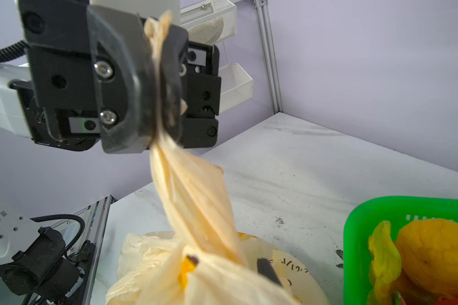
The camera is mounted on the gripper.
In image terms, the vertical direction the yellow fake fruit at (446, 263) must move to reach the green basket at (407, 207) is up.
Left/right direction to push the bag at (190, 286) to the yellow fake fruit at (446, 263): right.
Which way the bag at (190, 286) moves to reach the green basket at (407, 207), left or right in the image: right.
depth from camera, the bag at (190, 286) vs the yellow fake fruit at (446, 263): closer
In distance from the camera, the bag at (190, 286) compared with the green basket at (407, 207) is closer.
